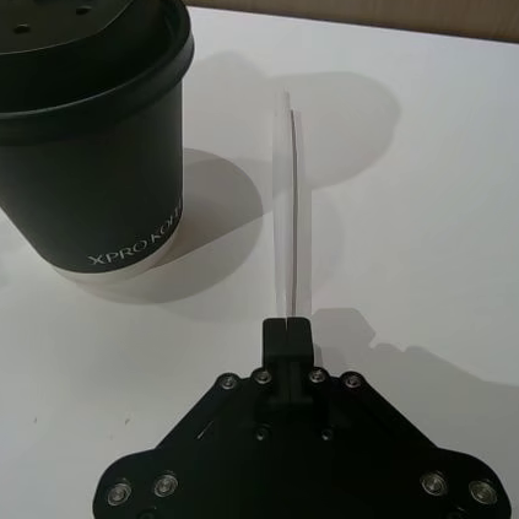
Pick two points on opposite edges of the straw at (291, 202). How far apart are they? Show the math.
True size ≈ 1.8 cm
Endpoints: (272, 202), (311, 202)
Size in the image = 311 - 272 = 39 px
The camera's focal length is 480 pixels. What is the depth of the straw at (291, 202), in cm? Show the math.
Depth = focal length * true size / size in the image = 480 * 1.8 / 39 = 22.2 cm
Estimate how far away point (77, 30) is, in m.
0.126
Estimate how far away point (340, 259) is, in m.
0.213
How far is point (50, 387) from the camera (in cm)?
17.5
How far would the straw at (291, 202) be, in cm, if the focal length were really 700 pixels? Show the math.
Depth = focal length * true size / size in the image = 700 * 1.8 / 39 = 32.3 cm
